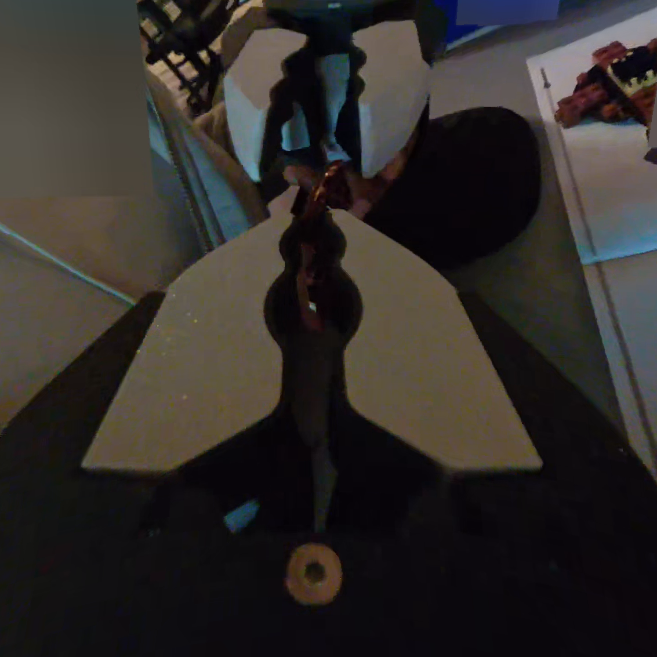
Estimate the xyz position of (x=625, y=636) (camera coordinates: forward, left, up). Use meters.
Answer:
(0.051, -0.028, -0.028)

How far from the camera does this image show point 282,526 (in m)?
0.25

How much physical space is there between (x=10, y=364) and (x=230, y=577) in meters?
0.18

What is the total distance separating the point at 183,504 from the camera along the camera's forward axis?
0.06 metres

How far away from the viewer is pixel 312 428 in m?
0.27

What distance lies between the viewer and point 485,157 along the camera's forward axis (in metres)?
0.29

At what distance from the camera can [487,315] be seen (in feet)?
0.30

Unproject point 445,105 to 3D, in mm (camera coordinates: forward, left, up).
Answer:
(352, -94, 183)

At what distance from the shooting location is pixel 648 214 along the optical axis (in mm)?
224

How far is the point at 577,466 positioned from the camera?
6.9 cm

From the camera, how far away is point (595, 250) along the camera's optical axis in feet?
0.76

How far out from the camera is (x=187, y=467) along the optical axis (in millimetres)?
67

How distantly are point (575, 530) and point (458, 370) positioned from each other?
0.087 feet

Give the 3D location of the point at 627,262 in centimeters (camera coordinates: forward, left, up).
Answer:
(21.9, -14.0, 3.4)

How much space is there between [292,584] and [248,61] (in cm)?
17.2
